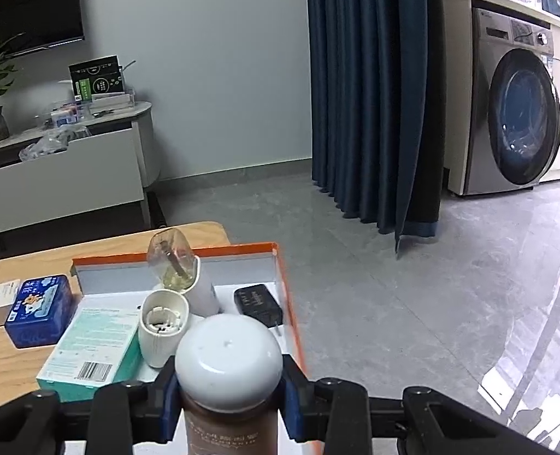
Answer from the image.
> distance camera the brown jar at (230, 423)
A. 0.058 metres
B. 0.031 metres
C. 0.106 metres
C
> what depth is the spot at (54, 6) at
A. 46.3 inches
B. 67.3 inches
A
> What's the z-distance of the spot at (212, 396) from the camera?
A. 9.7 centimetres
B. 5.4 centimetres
A
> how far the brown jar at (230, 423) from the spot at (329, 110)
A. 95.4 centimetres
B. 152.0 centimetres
B
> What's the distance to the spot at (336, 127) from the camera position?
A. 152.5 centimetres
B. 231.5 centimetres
A
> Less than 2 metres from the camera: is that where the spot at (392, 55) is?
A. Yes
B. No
A
